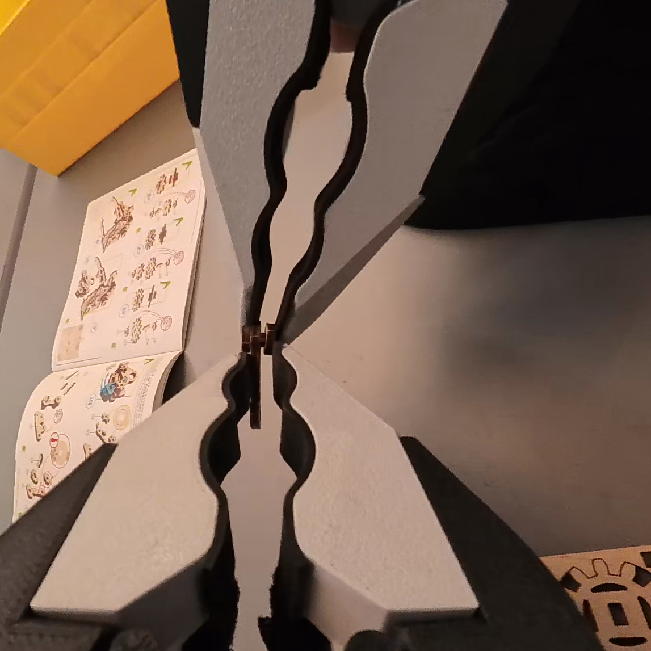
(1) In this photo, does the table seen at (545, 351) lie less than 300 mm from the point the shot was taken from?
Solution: Yes
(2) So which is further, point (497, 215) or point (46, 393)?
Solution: I'd go with point (46, 393).
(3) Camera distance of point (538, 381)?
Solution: It's 173 mm away.
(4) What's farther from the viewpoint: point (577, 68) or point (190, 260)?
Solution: My answer is point (190, 260).
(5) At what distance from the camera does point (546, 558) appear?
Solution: Point (546, 558) sits about 147 mm away.
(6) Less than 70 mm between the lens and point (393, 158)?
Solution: No
